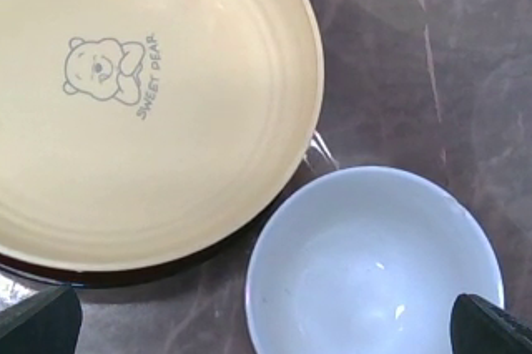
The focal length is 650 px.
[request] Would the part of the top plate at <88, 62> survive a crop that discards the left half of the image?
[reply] no
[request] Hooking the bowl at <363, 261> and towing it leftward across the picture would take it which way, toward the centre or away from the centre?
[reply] toward the centre
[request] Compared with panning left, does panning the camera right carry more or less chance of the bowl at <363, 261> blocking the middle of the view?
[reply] more
